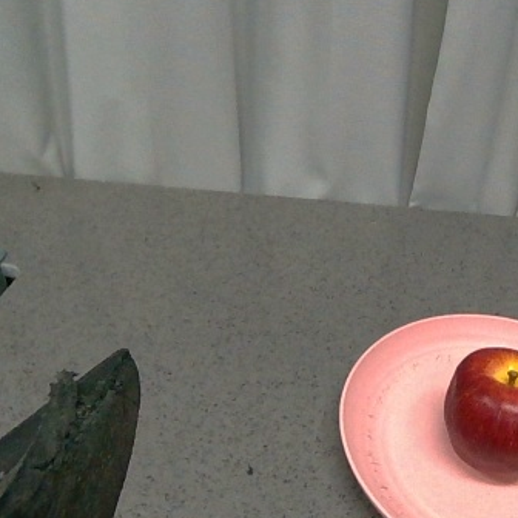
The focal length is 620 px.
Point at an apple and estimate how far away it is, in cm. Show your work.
Pixel: (503, 410)
Edge pixels: (504, 347), (504, 477)
Span in pixels = 477 − 347 = 130 px
Real span ≈ 8.1 cm
Depth = focal length × real span / span in pixels = 620 × 8.1 / 130 = 38.6 cm
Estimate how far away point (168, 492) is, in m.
0.395
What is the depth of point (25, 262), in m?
0.609
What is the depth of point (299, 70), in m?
0.668
